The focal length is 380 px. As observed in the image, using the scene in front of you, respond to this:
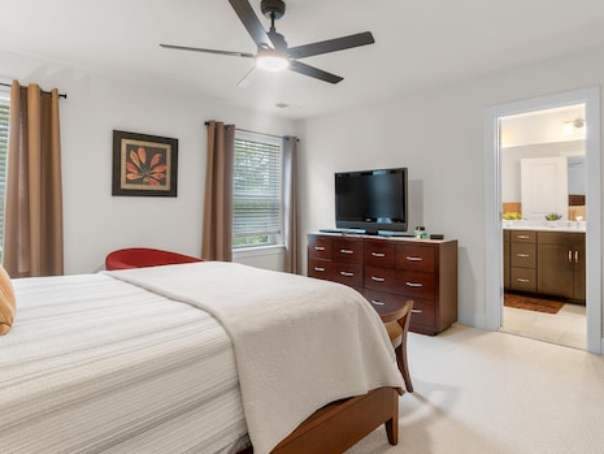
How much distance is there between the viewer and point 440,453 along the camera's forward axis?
6.35 feet

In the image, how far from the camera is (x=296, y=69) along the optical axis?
262 centimetres

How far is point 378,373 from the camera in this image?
1912mm

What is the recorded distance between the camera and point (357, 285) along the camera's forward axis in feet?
14.1

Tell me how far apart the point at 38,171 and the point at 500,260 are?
14.2ft

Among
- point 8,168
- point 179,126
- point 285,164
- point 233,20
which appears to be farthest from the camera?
point 285,164

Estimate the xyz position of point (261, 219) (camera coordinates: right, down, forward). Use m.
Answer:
(-0.54, -0.12, 5.33)

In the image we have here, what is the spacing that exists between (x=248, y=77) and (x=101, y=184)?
78.3 inches

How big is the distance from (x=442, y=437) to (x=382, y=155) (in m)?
3.25

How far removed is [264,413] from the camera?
1419 mm

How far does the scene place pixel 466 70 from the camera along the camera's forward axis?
138 inches

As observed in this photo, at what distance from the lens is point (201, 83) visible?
4070mm

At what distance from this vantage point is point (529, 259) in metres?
4.82

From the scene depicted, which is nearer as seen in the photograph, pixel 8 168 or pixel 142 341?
pixel 142 341

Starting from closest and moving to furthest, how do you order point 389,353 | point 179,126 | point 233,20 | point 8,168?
point 389,353 → point 233,20 → point 8,168 → point 179,126

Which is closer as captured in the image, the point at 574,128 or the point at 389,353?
the point at 389,353

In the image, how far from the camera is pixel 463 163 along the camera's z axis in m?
3.85

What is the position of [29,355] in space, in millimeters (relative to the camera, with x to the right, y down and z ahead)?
(-816, 385, 1231)

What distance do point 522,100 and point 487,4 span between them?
140cm

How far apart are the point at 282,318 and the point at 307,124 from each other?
430 cm

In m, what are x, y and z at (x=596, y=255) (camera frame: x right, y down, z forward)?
(2.48, 0.24, 3.03)

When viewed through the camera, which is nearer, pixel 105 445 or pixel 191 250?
pixel 105 445

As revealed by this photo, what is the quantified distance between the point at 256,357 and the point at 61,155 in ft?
10.4
